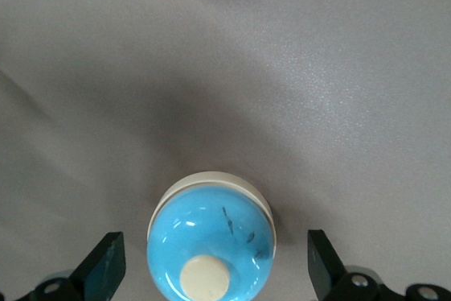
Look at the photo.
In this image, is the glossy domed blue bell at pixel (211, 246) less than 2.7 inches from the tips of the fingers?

yes

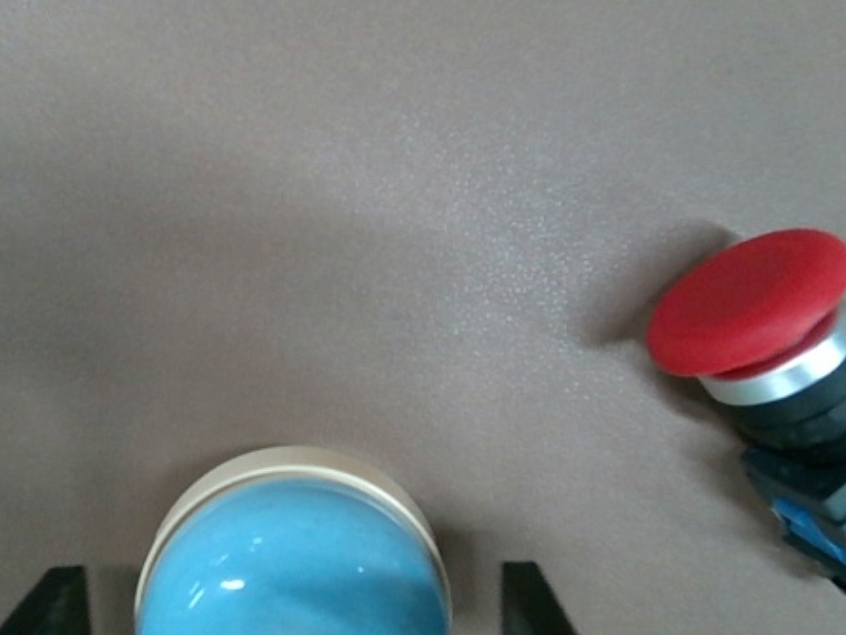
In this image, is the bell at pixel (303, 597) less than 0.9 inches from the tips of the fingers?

no

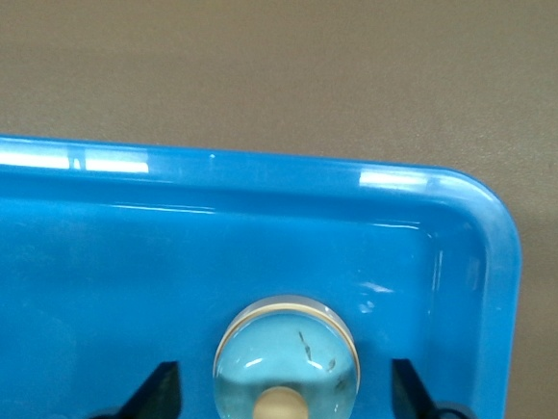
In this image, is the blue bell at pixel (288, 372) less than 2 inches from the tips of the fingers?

yes

